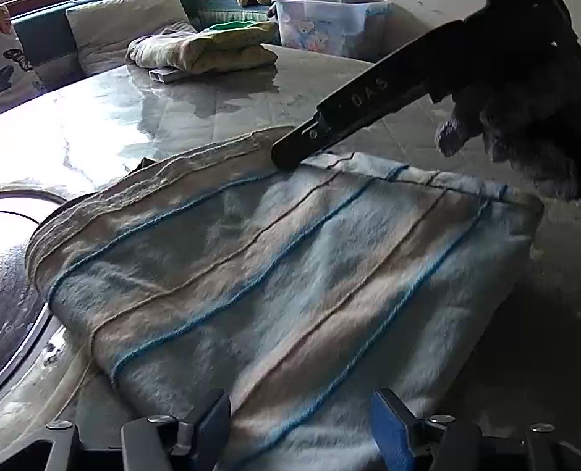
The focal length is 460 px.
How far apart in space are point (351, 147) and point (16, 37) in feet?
6.04

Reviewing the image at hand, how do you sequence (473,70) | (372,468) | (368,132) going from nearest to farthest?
(372,468), (473,70), (368,132)

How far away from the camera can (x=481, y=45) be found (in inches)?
7.62

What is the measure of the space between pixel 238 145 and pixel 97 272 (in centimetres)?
12.3

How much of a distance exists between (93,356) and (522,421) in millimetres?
185

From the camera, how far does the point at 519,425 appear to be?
0.16 m

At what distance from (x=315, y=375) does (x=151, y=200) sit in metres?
0.14

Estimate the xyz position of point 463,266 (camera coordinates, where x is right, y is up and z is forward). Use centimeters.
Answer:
(7.6, -1.3, 19.2)

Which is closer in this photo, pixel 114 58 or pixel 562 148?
pixel 562 148

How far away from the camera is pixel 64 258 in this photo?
0.687 feet

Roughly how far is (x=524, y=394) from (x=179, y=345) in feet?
0.49

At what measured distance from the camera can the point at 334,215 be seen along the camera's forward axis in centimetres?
23.8

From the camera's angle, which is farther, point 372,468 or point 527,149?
point 527,149

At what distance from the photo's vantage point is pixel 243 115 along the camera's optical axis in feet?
1.45

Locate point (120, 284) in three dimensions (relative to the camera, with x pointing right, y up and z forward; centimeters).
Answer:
(-7.8, -2.1, 19.9)

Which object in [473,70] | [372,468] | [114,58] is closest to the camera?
[372,468]

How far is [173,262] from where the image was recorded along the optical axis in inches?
8.44

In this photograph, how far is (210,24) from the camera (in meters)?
2.16

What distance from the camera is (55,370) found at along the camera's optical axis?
0.19 meters

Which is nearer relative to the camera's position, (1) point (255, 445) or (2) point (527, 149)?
(1) point (255, 445)

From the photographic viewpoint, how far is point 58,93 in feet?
1.85

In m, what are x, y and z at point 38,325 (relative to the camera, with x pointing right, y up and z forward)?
(-0.137, -0.045, 0.217)

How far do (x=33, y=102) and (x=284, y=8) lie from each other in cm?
150.2
